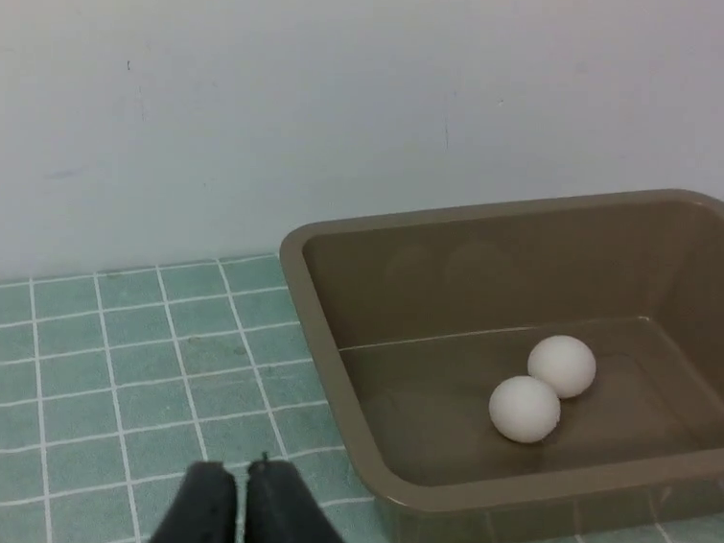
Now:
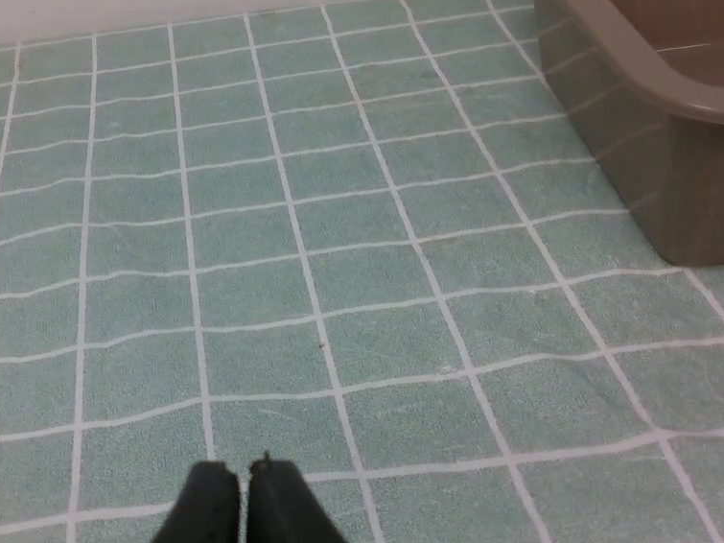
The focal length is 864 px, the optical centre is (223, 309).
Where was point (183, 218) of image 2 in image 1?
[43, 497]
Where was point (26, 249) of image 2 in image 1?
out of view
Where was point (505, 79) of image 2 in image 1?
[295, 360]
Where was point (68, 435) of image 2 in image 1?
out of view
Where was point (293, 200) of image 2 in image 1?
[132, 479]
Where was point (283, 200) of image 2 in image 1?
[124, 480]
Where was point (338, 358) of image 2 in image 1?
out of view
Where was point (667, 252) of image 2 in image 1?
out of view
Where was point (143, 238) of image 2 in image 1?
[9, 519]
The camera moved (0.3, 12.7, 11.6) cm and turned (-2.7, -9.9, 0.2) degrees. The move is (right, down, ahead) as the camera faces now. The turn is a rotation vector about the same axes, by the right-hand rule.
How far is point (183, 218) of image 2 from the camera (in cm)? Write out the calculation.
Same point in image 1: (43, 497)
Lens distortion: small
Corrected for the turn = (43, 497) rotated by (2.7, 9.9, -0.2) degrees = (196, 452)
Shift in y = 452 - 218 = 234 px
Pixels from centre = 452 - 309 = 143 px
Depth = (focal length × move down - pixels from centre × move ahead) / shift = (864 × 12.7 - 143 × 11.6) / 234 = (10972.8 - 1658.8) / 234 = 9314 / 234 = 39.8 cm
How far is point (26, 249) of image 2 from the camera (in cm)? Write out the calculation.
Same point in image 1: out of view, so can't triangulate
Estimated depth ≈ 39.2 cm
